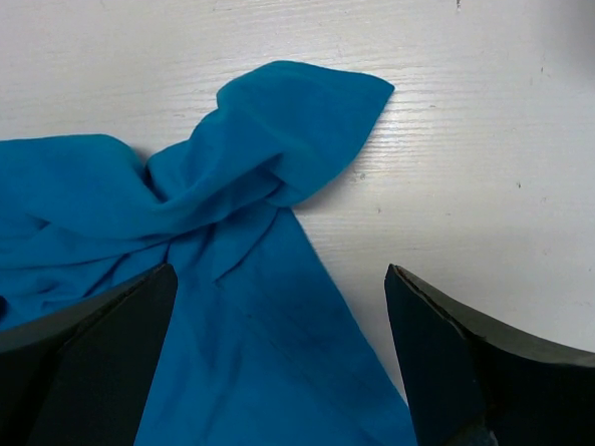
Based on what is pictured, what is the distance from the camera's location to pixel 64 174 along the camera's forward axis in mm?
229

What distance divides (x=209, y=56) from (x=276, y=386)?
21.7 cm

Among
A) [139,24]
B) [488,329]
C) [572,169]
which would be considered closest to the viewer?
[488,329]

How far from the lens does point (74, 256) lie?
0.24 m

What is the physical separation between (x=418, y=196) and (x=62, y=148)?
214 mm

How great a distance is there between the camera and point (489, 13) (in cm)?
22.2

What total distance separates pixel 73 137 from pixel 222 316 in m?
0.14

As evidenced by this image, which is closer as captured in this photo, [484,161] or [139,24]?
[484,161]

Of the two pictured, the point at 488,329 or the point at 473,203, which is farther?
the point at 473,203

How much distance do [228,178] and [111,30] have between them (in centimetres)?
17.1

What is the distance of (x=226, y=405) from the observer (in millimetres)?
262

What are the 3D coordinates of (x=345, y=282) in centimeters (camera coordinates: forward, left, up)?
(24.8, -3.0, -3.7)

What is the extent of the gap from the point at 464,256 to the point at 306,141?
12.5 cm

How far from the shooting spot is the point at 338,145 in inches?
7.86

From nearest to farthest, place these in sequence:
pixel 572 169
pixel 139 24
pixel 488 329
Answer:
1. pixel 488 329
2. pixel 572 169
3. pixel 139 24

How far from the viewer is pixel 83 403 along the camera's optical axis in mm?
85

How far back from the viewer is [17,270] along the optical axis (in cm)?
25.2

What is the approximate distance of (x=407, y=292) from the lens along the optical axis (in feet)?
0.40

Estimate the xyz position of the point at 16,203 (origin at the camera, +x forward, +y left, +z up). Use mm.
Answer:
(233, 169, 11)

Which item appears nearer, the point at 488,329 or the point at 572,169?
the point at 488,329

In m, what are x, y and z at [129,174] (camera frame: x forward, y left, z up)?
(0.208, 0.089, 0.026)

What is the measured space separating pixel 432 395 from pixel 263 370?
0.18m

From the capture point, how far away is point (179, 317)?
0.25 meters
